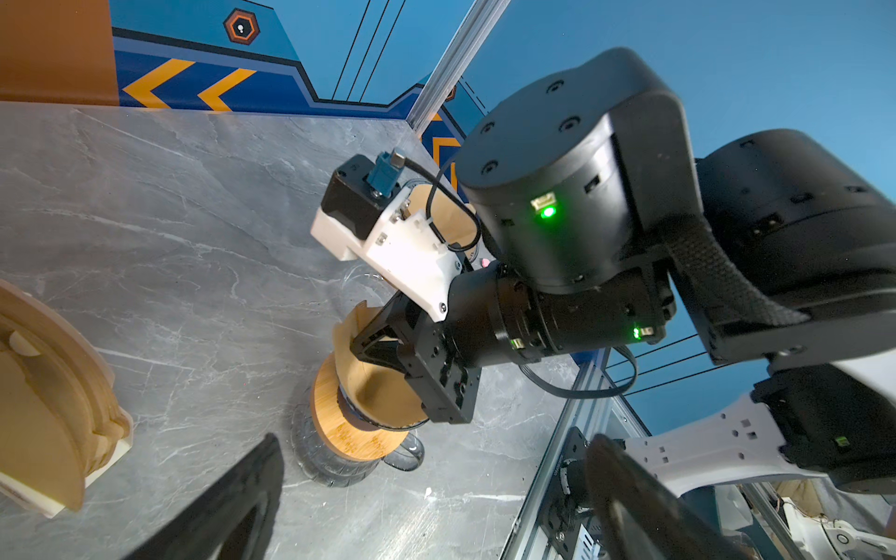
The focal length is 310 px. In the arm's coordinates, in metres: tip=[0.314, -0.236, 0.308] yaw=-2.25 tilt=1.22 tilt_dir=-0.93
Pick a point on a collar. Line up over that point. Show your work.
Collar: at (339, 432)
Where the gripper would land: (246, 517)
Gap right in the image ≈ 0.035 m
Gap up in the image ≈ 0.049 m
Image right, in the arm's axes = (cos(yaw), sin(yaw)) = (cos(-2.25), sin(-2.25)) = (-0.628, -0.778)
Image up, in the arm's axes = (-sin(yaw), cos(yaw)) = (0.778, -0.628)
Move = gap right * image right + gap up * image up = 0.035 * (-0.628, -0.778) + 0.049 * (0.778, -0.628) = (0.016, -0.058) m
New position = tip + move = (0.314, -0.236) + (0.016, -0.058) = (0.330, -0.294) m
Length of the move = sqrt(0.016^2 + (-0.058)^2) = 0.060 m
Lined up to begin with (within 0.02 m)? 0.060 >= 0.02, so no
